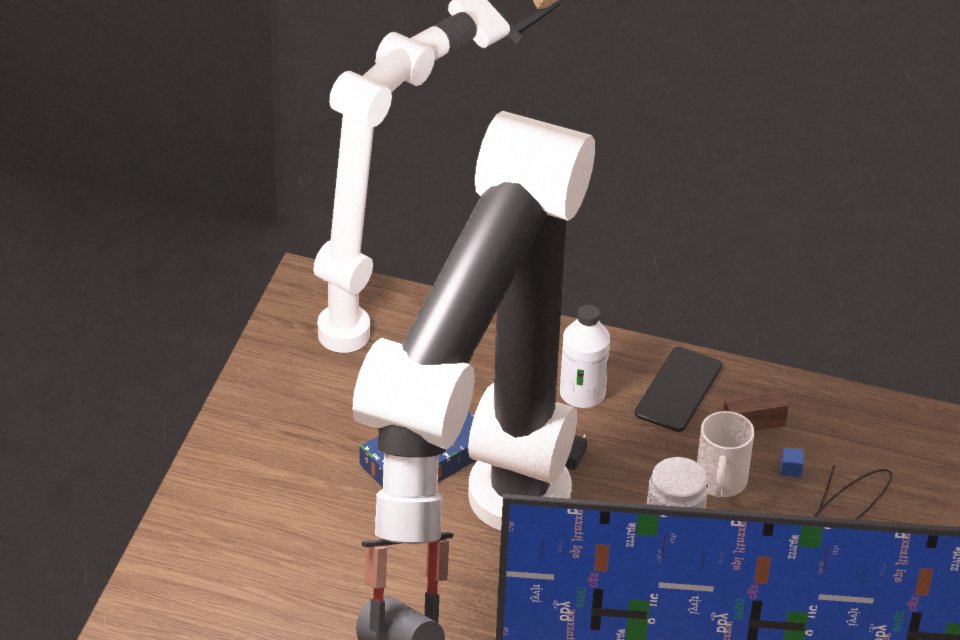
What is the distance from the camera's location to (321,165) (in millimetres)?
5390

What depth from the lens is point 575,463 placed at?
3.790m

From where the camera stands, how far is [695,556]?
3187mm

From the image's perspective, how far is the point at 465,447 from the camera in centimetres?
377.3

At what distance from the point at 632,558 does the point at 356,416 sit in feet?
1.263

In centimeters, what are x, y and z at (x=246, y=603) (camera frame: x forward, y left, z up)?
(360.8, 30.9, -37.6)

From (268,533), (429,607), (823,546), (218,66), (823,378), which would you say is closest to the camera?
(823,546)

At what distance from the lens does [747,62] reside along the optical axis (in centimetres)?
567.1

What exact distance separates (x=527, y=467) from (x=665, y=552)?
1.574 ft

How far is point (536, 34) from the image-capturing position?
5.721 metres

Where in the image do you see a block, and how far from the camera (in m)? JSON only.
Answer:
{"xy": [761, 409], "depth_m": 3.840}

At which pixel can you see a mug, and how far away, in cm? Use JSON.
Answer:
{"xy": [726, 452], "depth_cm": 371.2}

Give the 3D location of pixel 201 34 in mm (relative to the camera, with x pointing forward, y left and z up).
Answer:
(4993, 511, 524)

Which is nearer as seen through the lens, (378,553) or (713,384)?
(378,553)

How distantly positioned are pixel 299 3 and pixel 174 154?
0.695 meters

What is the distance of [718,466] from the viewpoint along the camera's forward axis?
145.86 inches

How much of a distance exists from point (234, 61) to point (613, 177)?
832 mm

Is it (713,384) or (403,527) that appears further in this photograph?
(713,384)

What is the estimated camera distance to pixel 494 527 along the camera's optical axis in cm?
371.2
